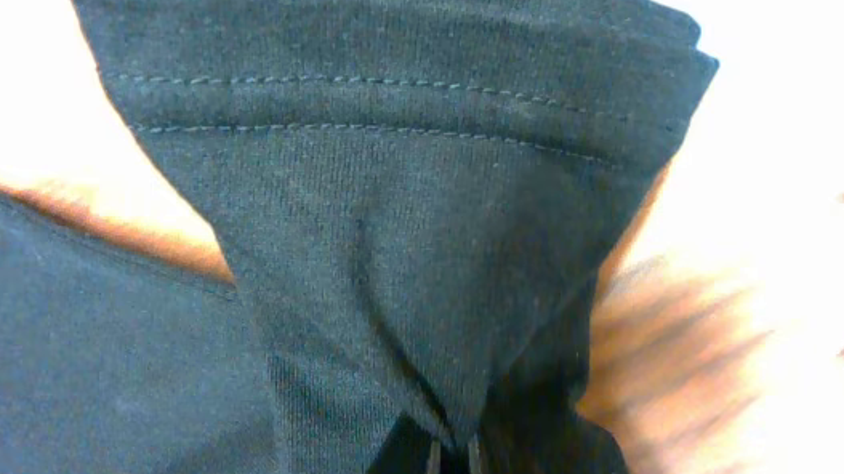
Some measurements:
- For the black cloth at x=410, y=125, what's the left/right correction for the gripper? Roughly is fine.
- 0.01m to the left
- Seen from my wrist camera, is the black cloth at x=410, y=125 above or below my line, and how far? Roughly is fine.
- 0.04m up
